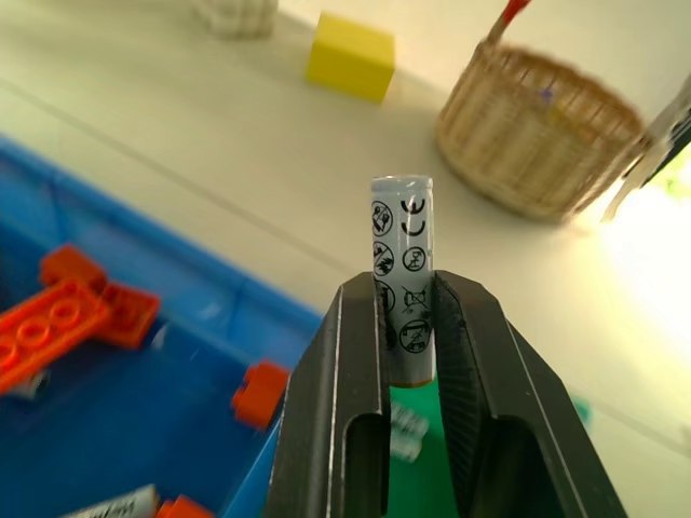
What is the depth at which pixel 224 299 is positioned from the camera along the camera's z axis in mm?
210

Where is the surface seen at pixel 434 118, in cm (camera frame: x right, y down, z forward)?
(11.7, -17.4, 52.6)

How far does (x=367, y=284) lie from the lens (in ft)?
0.293

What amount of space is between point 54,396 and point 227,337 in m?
0.081

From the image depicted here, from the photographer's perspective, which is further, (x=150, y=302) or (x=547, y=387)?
(x=150, y=302)

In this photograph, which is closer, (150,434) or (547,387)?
(547,387)

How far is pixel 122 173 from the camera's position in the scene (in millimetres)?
315

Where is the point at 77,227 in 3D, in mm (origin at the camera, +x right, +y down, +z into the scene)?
(-133, -16, 213)

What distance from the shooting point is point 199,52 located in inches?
18.44

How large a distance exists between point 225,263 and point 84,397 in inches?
3.57

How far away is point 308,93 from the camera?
47.2cm

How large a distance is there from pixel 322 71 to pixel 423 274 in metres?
0.452

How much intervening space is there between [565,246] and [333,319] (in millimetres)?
399

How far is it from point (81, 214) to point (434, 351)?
7.47 inches

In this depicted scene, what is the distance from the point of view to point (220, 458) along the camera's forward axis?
7.77 inches

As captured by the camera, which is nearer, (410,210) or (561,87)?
(410,210)

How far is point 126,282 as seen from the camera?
22.2cm

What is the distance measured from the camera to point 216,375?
0.224 m

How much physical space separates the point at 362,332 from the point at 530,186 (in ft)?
1.305

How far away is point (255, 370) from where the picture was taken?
0.216 meters

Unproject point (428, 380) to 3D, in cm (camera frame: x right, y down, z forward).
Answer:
(2.0, 2.8, 9.7)

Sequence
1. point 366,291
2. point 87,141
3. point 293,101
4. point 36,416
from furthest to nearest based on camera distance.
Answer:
1. point 293,101
2. point 87,141
3. point 36,416
4. point 366,291

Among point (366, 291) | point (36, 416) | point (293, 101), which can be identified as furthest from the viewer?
point (293, 101)
